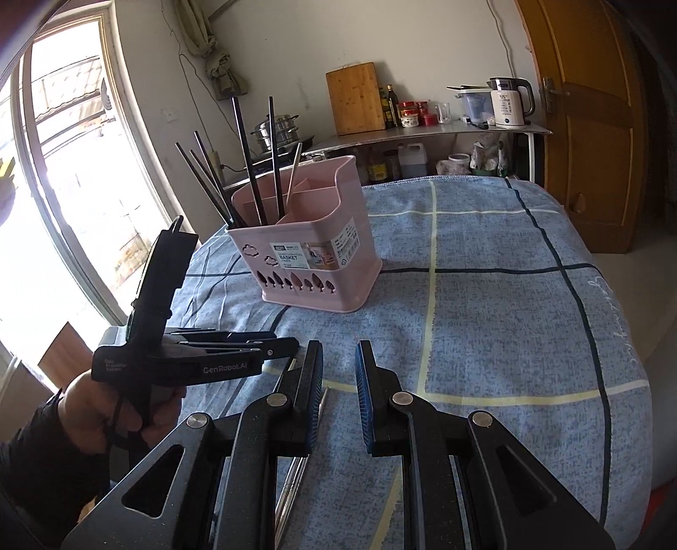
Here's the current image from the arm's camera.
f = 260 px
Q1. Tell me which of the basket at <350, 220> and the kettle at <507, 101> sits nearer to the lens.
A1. The basket.

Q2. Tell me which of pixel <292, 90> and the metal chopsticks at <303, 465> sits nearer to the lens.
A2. The metal chopsticks at <303, 465>.

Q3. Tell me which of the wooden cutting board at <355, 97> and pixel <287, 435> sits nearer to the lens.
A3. Pixel <287, 435>.

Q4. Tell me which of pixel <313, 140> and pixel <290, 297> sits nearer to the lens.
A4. Pixel <290, 297>.

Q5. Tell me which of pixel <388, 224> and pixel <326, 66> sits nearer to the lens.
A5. Pixel <388, 224>.

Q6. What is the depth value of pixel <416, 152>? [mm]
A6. 1269 mm.

